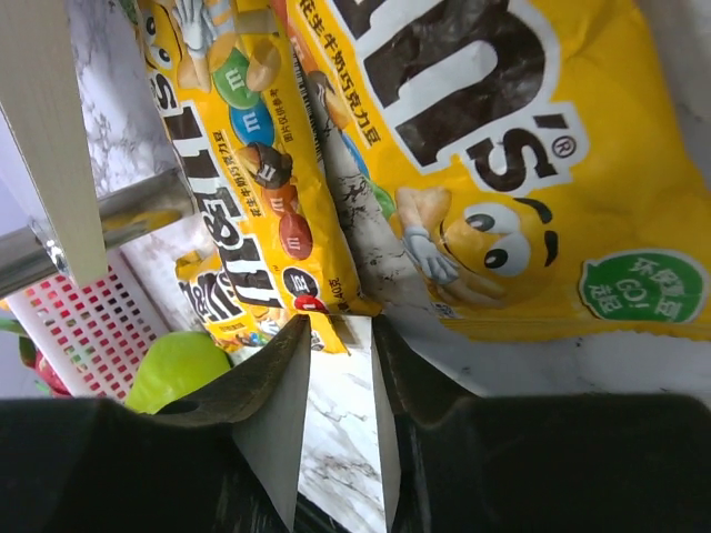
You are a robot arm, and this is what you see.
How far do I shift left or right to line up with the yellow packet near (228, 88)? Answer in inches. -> 1.0 inches left
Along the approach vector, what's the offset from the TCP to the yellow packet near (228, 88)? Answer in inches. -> 0.8 inches
